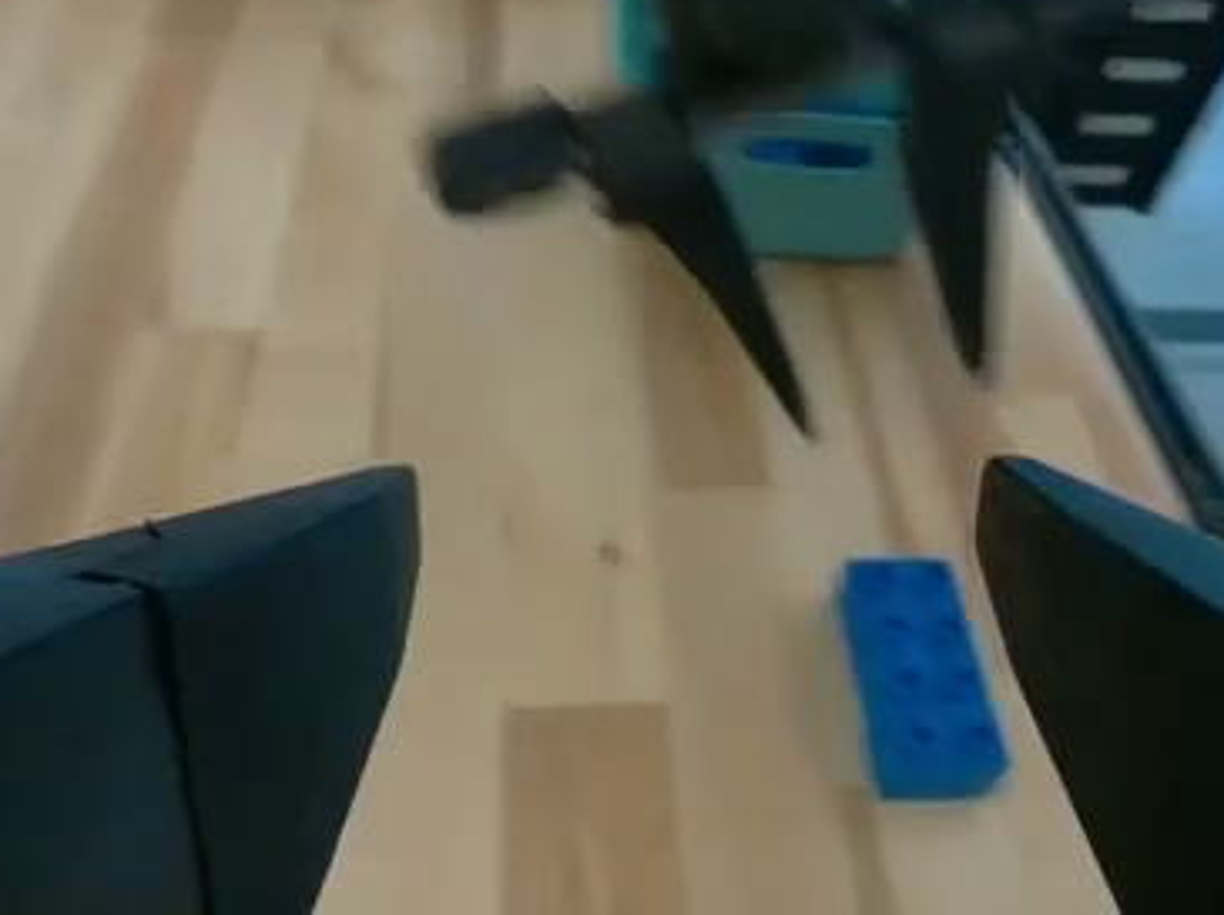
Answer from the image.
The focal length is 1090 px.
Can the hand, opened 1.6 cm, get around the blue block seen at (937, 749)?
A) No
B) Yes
A)

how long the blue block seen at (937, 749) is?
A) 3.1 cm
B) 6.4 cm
B)

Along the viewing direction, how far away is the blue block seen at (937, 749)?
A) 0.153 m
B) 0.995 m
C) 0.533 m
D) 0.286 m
D)

